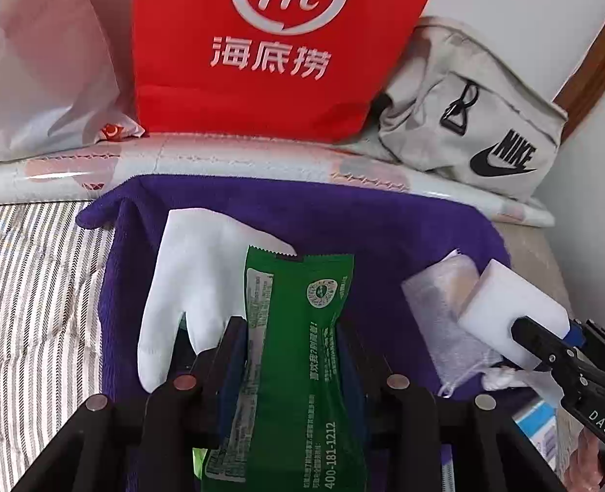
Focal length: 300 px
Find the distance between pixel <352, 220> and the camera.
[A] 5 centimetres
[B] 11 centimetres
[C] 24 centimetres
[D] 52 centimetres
C
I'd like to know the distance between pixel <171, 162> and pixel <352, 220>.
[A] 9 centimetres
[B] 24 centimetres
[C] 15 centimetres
C
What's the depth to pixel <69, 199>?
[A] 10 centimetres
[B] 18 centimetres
B
